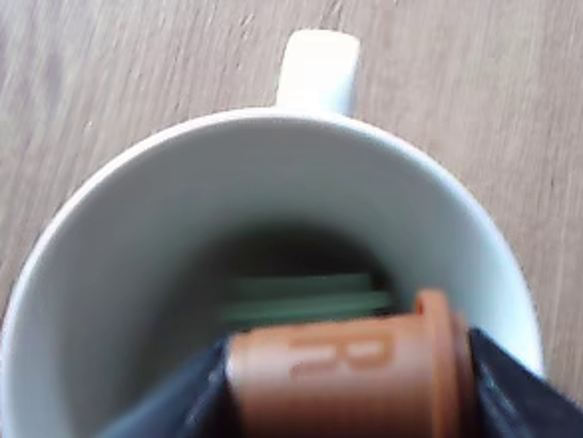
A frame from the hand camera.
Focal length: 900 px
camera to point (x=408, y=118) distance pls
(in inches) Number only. 9
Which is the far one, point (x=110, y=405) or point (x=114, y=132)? point (x=114, y=132)
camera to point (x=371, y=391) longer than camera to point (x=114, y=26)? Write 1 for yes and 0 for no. 0
